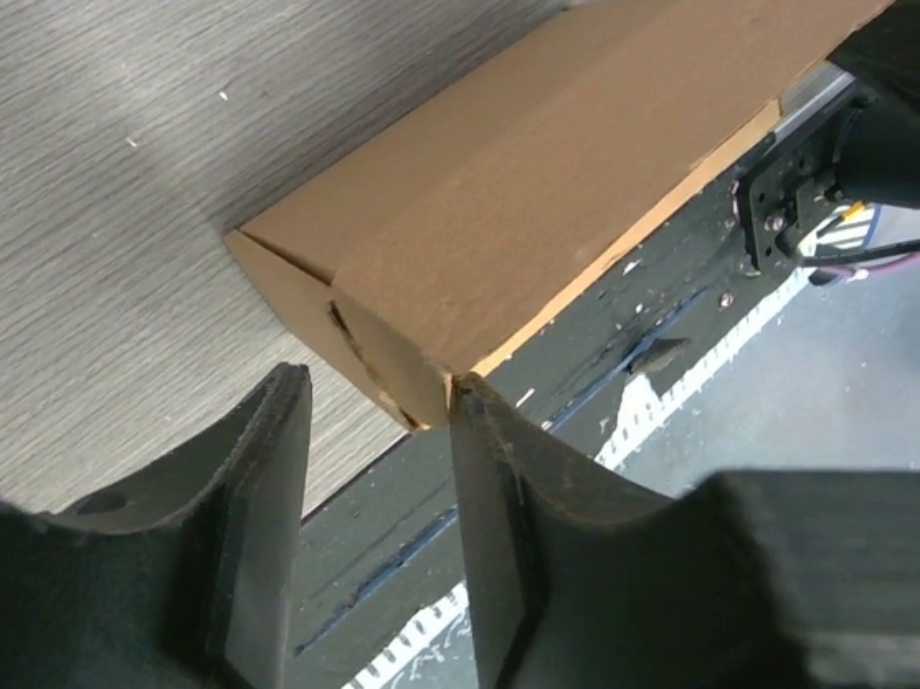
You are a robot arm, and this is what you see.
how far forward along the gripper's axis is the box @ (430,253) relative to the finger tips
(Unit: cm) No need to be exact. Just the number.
3
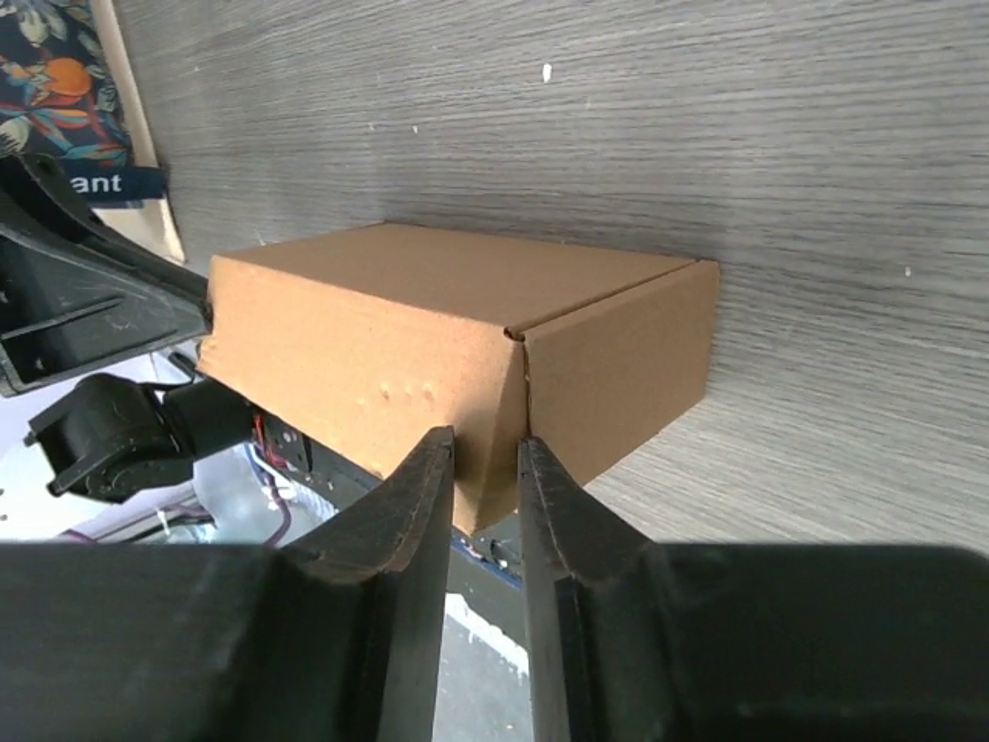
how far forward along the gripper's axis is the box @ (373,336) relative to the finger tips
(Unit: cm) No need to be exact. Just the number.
3
